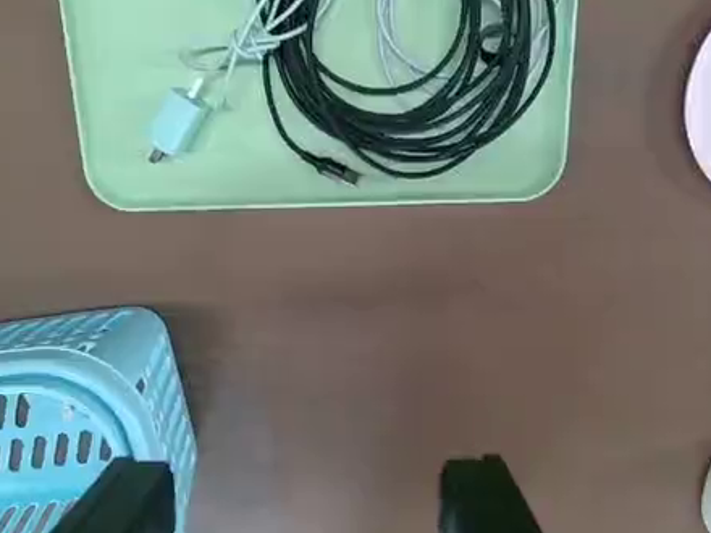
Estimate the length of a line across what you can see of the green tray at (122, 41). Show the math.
True span ~ 38.2 cm
Opposite edges: (65, 45), (574, 45)
Apparent span = 574 - 65 = 509 px
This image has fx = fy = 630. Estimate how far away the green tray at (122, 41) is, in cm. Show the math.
Depth = focal length * true span / apparent span = 630 * 38.2 / 509 = 47.3 cm
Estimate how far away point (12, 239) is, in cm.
51.6
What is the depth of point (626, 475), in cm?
58.9
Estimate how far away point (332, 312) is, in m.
0.537
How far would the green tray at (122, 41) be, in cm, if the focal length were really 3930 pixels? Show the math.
Depth = focal length * true span / apparent span = 3930 * 38.2 / 509 = 294.9 cm
